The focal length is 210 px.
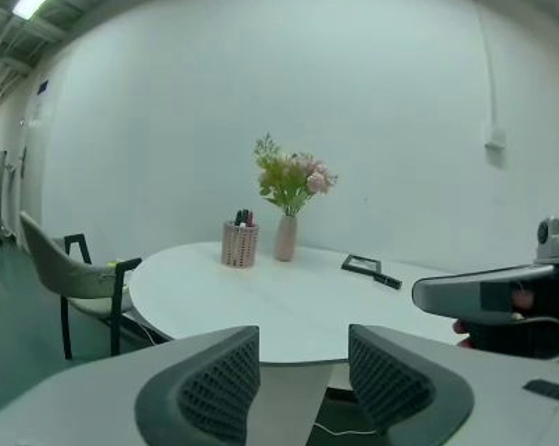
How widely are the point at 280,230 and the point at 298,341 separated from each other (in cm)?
37.1

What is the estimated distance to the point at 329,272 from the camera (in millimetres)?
562

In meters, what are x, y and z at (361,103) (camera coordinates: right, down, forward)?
(0.321, -0.490, 0.742)

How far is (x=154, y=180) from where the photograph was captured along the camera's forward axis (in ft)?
3.237

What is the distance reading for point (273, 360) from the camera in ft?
0.723

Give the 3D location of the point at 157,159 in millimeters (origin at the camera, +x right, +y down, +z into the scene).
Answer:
(-616, -314, 976)

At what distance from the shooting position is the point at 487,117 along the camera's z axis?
2.003ft

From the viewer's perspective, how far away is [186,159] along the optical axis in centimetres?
93.4

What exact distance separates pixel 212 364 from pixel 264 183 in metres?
0.573

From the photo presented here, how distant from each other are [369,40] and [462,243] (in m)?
0.978

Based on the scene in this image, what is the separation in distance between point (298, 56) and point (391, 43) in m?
0.425

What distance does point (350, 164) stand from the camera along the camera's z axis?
2.534 ft

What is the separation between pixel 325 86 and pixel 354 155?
324mm

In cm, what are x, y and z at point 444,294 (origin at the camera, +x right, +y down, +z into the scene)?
(11.7, 5.2, 11.9)

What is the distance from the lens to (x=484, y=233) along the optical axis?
652mm

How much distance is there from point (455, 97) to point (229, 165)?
103.7 centimetres

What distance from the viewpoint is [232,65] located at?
2.801 ft

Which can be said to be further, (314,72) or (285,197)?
(314,72)

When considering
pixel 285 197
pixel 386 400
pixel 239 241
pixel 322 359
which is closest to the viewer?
pixel 386 400

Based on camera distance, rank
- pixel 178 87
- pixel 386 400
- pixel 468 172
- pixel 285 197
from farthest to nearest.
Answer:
pixel 178 87 > pixel 468 172 > pixel 285 197 > pixel 386 400

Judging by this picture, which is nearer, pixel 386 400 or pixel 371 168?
pixel 386 400

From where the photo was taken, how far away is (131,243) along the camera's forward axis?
41.53 inches

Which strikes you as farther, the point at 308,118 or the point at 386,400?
the point at 308,118
